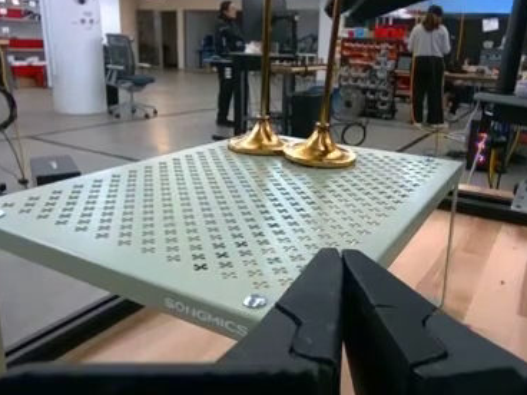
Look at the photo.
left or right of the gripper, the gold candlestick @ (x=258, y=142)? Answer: left
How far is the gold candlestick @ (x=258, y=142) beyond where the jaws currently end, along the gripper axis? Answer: Roughly 418 mm.
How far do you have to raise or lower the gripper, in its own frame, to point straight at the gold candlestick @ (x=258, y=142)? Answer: 77 mm down.
